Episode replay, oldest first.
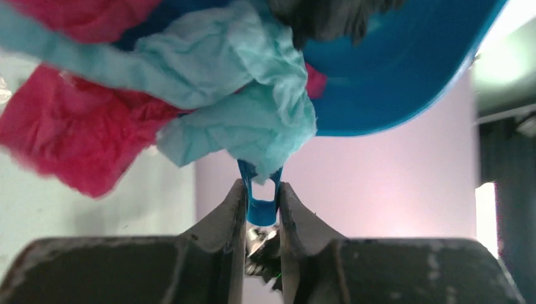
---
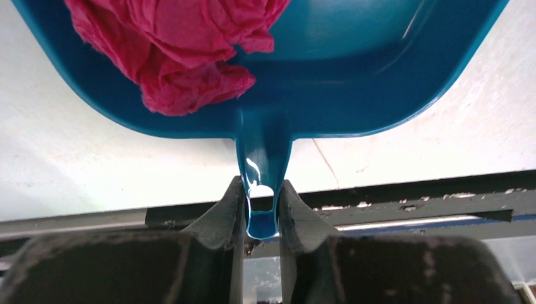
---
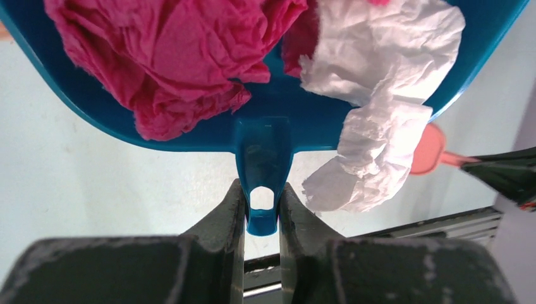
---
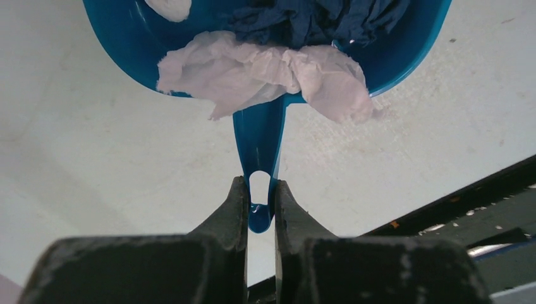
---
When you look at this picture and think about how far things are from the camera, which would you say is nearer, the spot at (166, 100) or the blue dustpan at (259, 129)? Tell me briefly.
Should be the blue dustpan at (259, 129).

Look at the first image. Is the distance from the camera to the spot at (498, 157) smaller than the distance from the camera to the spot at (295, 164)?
no

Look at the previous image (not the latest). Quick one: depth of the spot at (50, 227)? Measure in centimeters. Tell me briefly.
37.1 cm.

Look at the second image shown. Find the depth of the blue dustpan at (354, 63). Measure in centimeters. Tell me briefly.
10.4 cm, roughly.

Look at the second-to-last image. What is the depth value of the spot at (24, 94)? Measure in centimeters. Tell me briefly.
Roughly 31.4 cm.

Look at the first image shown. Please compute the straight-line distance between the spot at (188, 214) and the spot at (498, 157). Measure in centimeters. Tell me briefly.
Around 184.8 cm, point to point.

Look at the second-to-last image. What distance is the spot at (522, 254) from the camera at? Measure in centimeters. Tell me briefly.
Roughly 71.9 cm from the viewpoint.

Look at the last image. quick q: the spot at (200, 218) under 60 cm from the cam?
yes

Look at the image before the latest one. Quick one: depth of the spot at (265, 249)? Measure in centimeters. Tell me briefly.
It's about 51.4 cm away.

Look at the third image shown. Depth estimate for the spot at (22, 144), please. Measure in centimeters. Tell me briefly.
About 33.0 cm.

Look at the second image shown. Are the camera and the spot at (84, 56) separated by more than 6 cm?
yes

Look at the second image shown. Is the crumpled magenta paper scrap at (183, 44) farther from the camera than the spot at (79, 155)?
no

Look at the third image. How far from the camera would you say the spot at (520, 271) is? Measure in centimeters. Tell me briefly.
It's roughly 72.9 cm from the lens.

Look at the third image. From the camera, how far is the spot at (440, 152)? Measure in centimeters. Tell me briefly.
About 42.5 cm.

